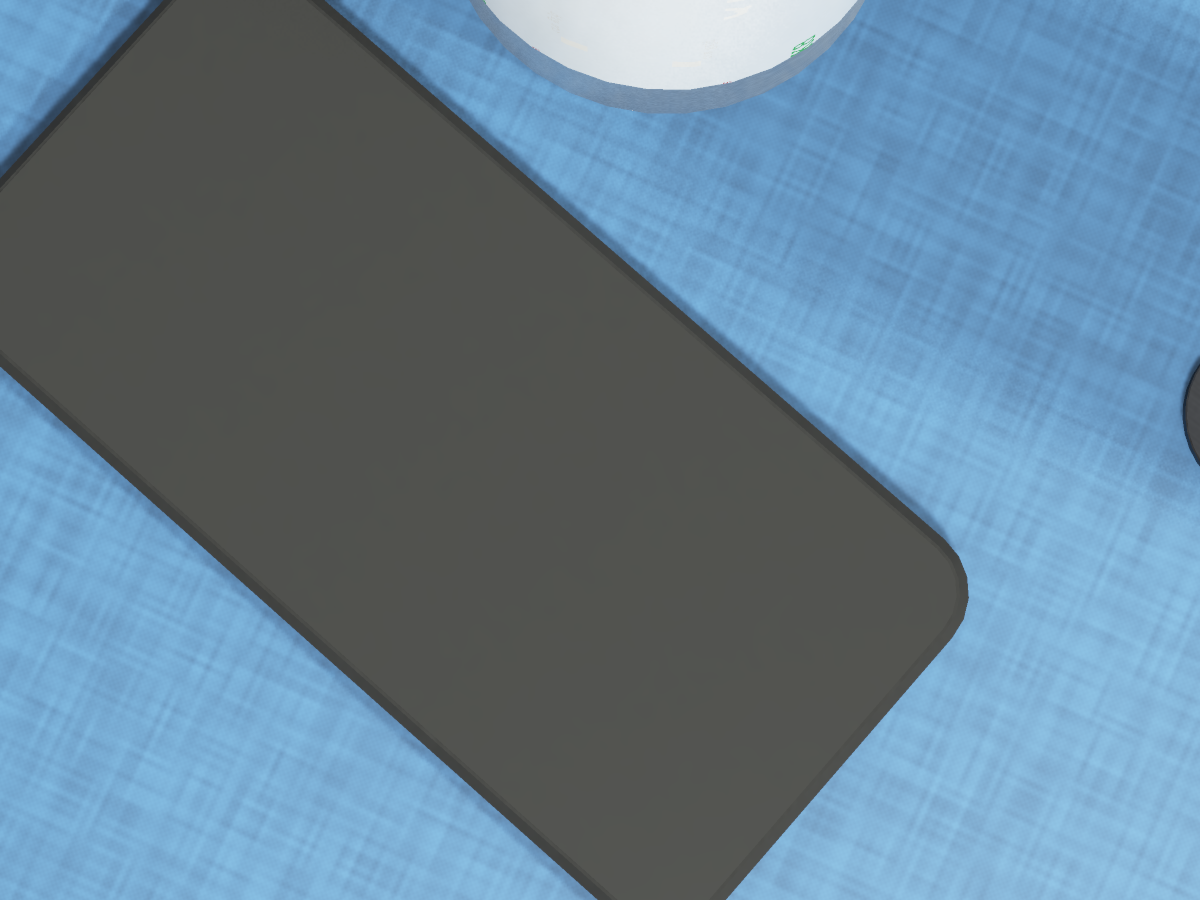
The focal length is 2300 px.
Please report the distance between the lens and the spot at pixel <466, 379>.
33.2 cm
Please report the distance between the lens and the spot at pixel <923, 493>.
33.9 cm
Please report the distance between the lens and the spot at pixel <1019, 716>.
33.6 cm
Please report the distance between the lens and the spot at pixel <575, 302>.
33.3 cm
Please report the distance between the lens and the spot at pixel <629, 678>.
32.8 cm
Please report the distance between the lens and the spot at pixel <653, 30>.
29.8 cm
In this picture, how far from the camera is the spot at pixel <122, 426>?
33.2 cm
